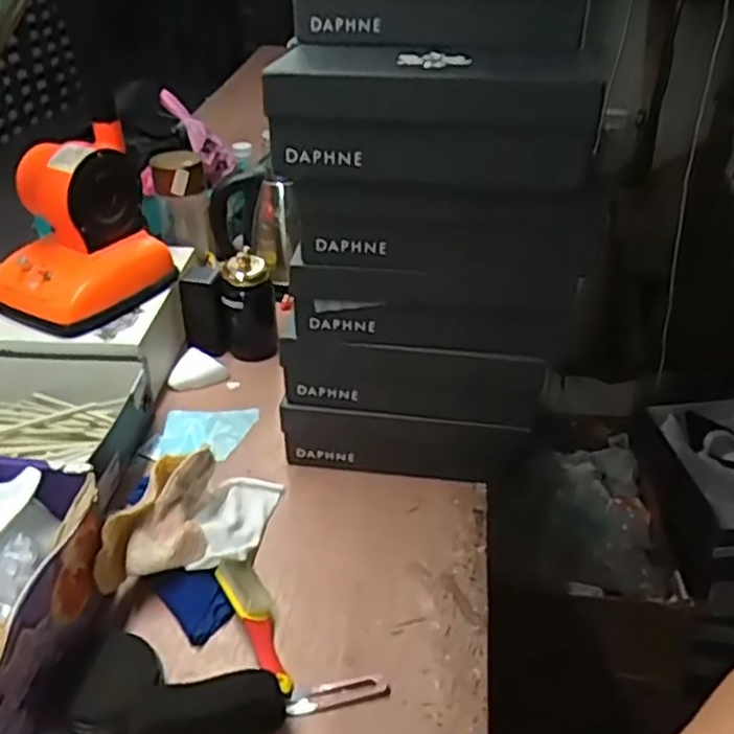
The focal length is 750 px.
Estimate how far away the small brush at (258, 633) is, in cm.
74.2
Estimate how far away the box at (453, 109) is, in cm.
73.4
